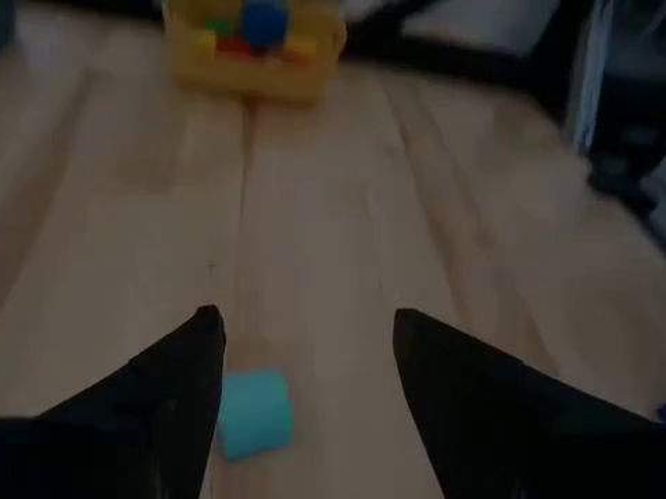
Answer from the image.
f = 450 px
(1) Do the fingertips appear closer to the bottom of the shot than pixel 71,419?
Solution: No.
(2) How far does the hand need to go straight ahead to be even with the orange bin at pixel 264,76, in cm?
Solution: Estimated 30.6 centimetres.
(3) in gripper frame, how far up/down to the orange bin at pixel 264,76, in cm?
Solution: Shift 6.7 centimetres up.
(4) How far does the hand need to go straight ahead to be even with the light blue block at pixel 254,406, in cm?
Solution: Estimated 5.5 centimetres.
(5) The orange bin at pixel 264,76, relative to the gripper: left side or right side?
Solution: I'm going with left.
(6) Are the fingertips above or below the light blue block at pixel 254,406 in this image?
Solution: The fingertips appear above the light blue block at pixel 254,406 in the image.
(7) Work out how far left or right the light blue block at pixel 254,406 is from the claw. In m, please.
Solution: Best guess: 0.019 metres left.
